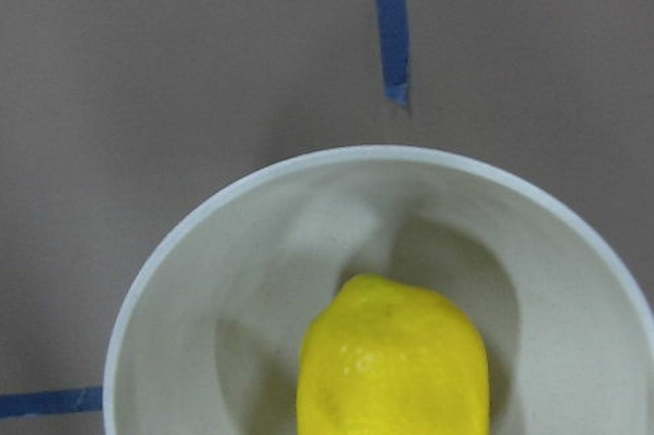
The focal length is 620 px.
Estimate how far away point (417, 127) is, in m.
0.215
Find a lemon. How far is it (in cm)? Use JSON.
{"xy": [393, 394], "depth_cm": 17.2}
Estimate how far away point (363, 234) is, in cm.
22.0
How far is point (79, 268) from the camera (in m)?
0.234
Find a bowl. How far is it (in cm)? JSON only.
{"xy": [220, 307], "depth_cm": 20.1}
